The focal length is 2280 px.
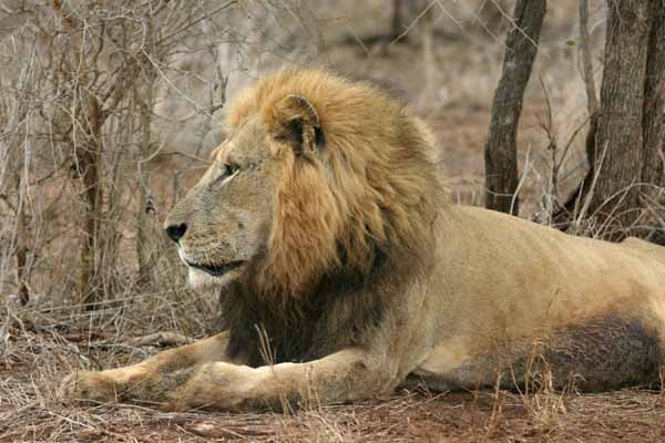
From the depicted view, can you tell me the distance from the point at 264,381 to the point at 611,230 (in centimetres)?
442

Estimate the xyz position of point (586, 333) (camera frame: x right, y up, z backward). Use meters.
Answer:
(1.09, -0.48, -9.76)

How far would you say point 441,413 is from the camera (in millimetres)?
8641

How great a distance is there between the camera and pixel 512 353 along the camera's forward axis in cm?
951

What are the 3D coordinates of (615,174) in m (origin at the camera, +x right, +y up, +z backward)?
(1.52, 0.25, -12.23)

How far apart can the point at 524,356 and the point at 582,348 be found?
1.04 ft

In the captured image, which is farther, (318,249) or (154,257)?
(154,257)

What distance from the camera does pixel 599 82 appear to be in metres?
17.5

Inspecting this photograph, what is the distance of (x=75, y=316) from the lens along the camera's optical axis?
1142cm

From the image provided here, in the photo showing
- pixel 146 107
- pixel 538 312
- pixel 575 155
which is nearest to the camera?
pixel 538 312

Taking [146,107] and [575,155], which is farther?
[575,155]

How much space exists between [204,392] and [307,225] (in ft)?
2.37

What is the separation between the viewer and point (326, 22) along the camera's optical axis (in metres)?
13.2

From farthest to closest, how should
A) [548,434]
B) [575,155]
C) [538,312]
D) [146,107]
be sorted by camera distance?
[575,155] > [146,107] > [538,312] > [548,434]

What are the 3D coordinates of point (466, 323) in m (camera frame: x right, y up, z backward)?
(0.55, -0.42, -9.38)

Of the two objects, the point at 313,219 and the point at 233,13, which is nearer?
the point at 313,219

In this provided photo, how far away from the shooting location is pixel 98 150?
11555 mm

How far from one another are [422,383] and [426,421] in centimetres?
83

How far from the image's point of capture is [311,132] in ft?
27.9

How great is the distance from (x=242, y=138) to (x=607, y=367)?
2.12 meters

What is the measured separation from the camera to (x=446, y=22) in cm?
3572

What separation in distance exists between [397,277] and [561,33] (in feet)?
75.7

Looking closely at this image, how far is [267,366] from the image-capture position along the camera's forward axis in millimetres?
8531
